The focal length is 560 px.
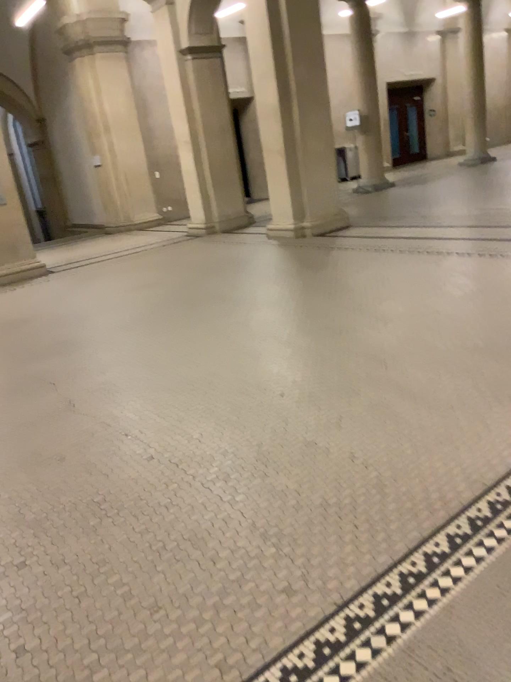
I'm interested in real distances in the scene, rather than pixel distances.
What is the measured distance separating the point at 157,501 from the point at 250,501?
1.37ft

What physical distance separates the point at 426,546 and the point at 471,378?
1.39 m

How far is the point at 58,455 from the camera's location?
3.00 meters

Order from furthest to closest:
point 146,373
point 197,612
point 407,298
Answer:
point 407,298, point 146,373, point 197,612

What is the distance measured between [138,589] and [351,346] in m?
2.30

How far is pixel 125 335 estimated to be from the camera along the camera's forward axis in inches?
192

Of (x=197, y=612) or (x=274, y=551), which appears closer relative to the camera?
(x=197, y=612)

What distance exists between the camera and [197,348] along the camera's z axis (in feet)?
14.0

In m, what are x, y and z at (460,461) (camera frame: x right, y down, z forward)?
(0.87, 0.53, 2.37)

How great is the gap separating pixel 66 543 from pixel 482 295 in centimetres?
353

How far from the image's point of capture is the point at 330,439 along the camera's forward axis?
271 cm

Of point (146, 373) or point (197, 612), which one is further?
point (146, 373)

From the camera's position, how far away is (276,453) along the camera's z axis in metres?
2.67

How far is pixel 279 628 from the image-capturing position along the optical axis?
1.70 m

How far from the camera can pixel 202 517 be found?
229 centimetres

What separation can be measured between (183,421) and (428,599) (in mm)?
1739

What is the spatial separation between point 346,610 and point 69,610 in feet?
3.06

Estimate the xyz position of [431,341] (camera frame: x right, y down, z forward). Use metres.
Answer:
(1.16, 0.05, 3.71)

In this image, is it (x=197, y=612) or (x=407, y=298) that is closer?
(x=197, y=612)

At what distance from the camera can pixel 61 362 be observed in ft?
14.7

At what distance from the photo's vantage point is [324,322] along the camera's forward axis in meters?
4.39

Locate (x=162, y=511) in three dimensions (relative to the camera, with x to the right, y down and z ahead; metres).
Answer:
(-0.39, 0.74, 2.36)

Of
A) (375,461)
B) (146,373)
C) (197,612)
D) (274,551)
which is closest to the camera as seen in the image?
(197,612)
